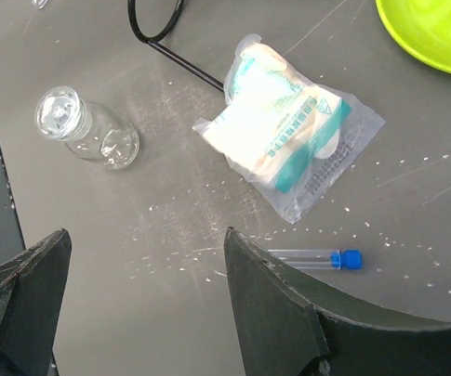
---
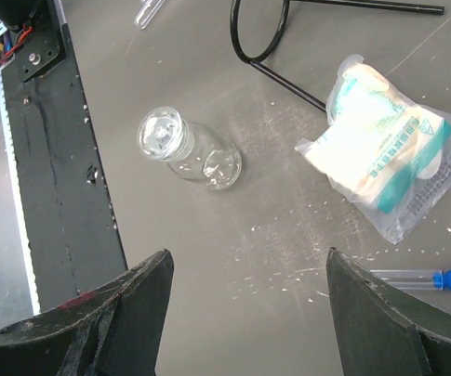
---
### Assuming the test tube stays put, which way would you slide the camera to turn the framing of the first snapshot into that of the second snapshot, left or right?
left

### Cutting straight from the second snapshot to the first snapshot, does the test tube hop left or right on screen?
left

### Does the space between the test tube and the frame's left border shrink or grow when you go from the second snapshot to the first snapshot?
shrink

